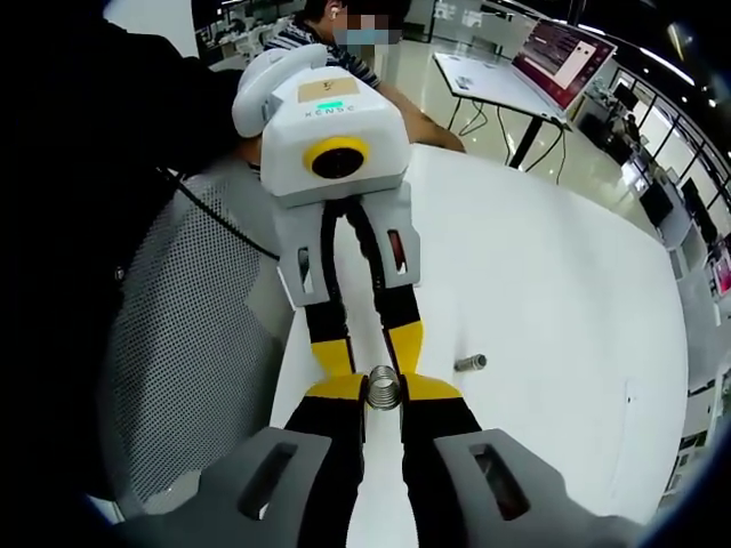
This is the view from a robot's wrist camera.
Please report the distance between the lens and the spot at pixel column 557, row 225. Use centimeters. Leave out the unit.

36.8

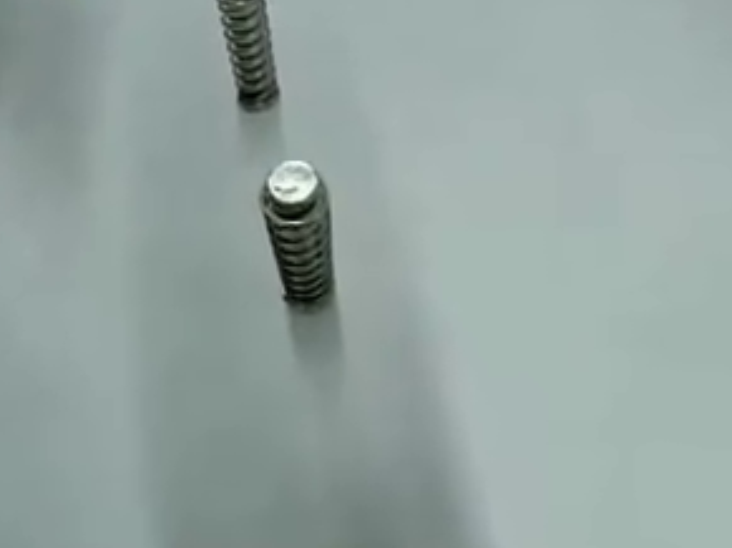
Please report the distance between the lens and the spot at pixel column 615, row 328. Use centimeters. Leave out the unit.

16.5

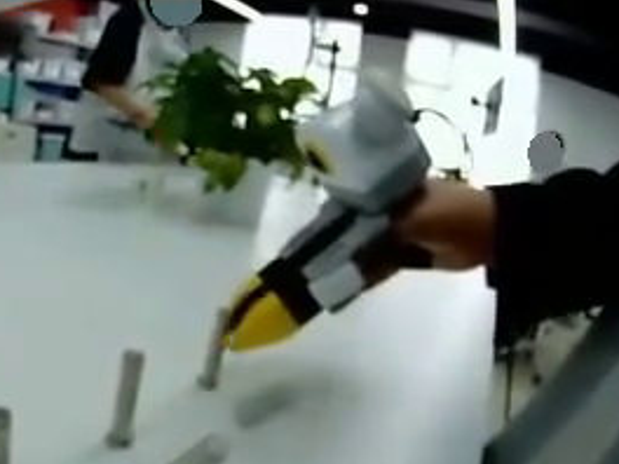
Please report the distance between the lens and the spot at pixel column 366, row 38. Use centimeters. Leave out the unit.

513.8

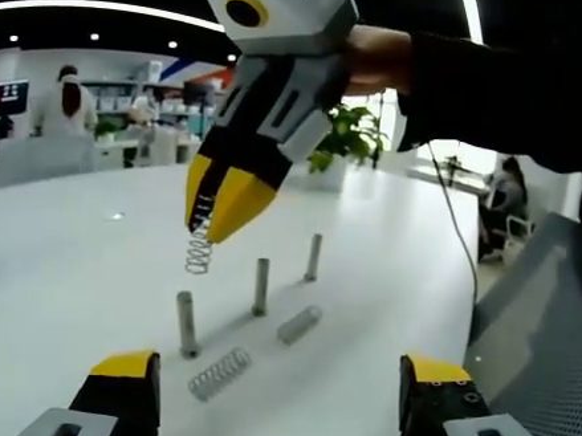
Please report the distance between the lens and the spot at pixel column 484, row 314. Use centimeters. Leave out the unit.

29.0

